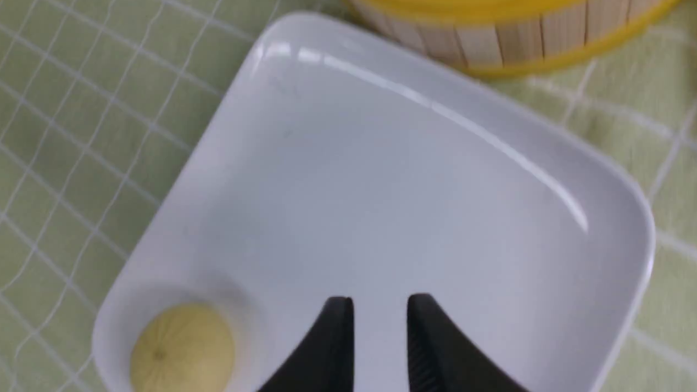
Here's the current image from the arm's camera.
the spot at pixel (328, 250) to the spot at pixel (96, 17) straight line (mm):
288
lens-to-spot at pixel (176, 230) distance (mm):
307
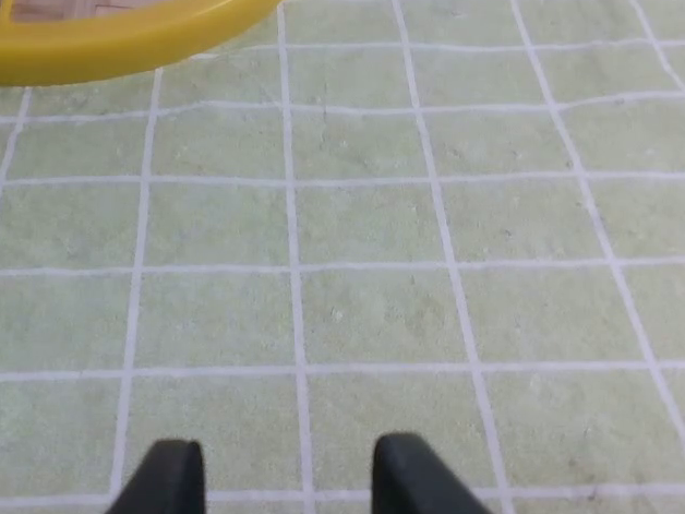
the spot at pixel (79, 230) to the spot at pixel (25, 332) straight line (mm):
45
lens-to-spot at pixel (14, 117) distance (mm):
354
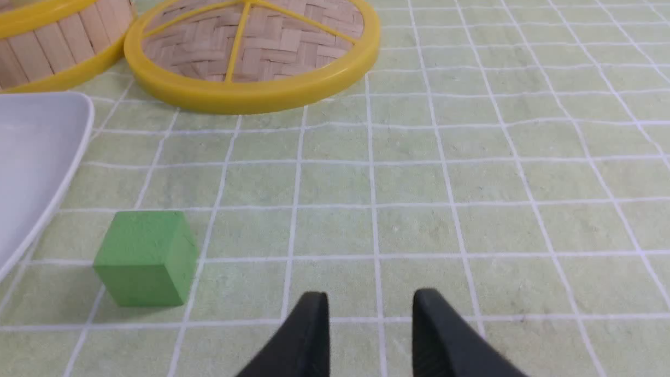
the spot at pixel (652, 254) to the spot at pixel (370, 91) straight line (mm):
228
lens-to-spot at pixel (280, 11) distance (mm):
436
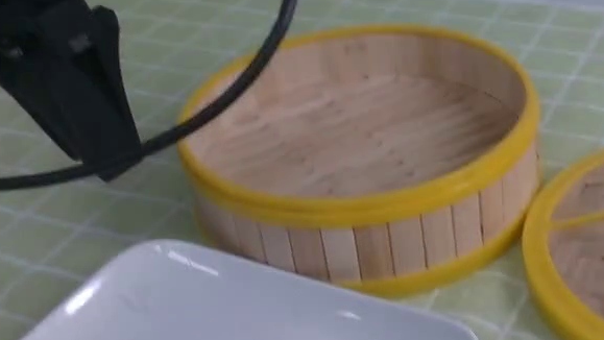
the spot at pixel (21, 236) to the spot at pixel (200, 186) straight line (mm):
147
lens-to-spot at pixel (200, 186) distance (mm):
547
